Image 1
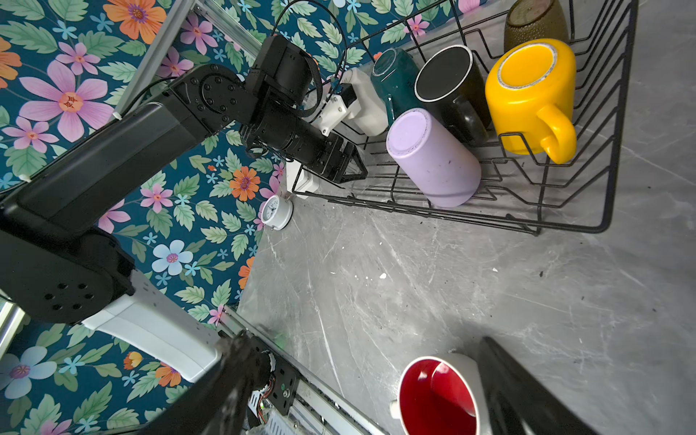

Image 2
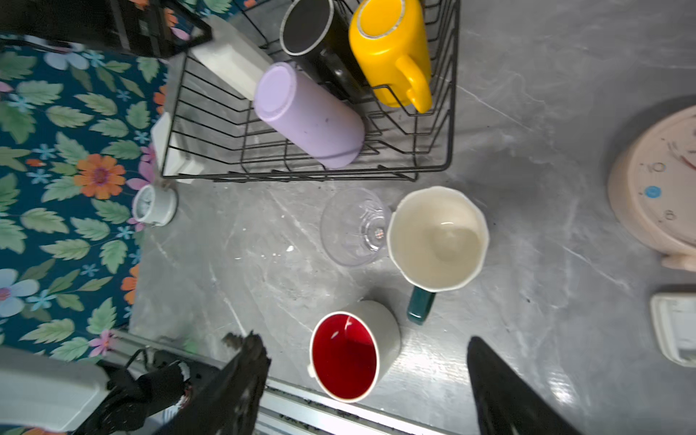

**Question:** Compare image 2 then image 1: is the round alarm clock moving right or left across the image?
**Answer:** right

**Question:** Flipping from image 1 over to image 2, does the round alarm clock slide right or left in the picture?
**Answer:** left

